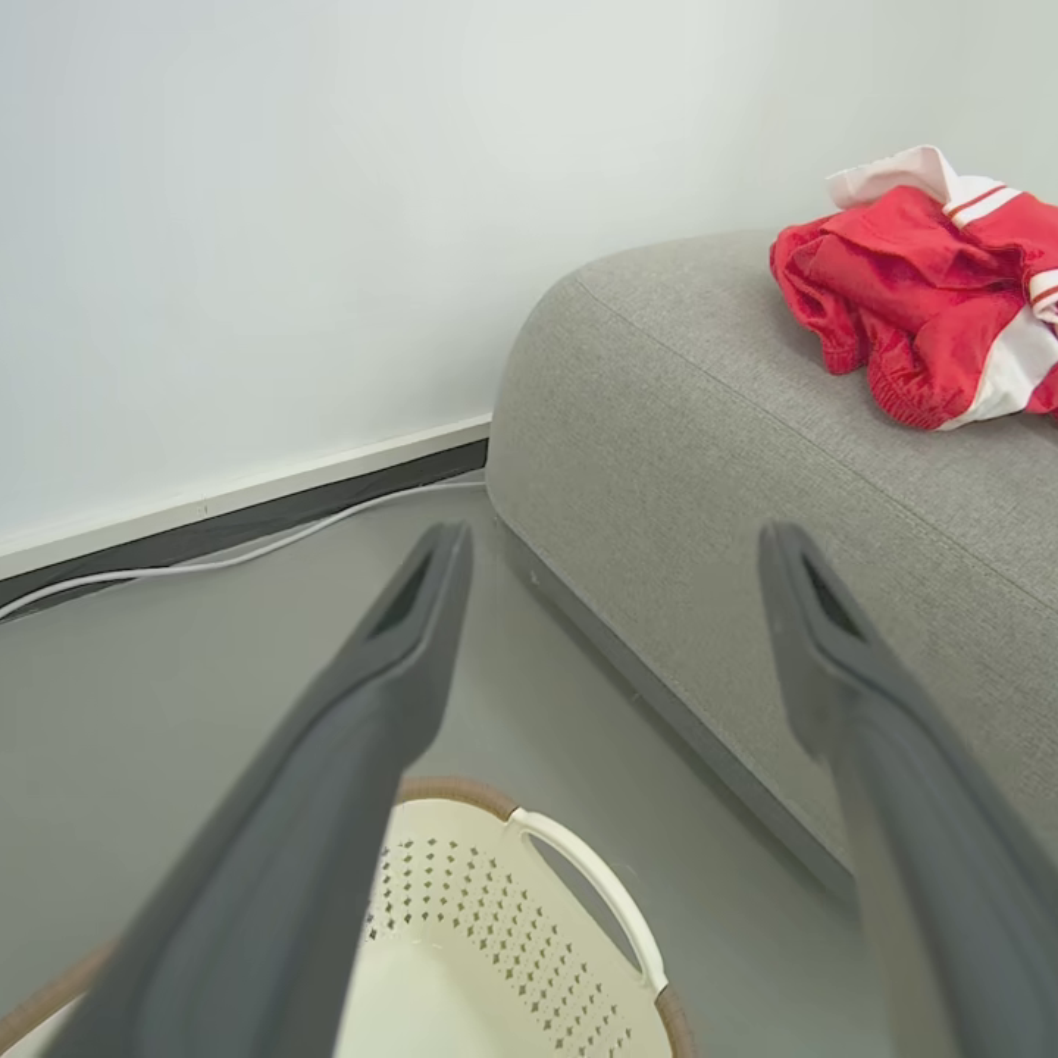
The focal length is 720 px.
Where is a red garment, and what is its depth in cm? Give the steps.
Pixel: (1005, 310)
Edge pixels: (934, 428), (1035, 199)
Size in pixels = sqrt((1035 - 934)^2 + (428 - 199)^2) = 250 px
Real size ≈ 12.9 cm
Distance = focal length * real size / size in pixels = 720 * 12.9 / 250 = 37.2 cm
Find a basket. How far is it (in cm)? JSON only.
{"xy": [490, 979], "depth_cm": 40.8}
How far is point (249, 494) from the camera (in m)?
0.593
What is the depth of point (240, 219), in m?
0.472
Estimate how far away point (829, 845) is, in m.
0.410
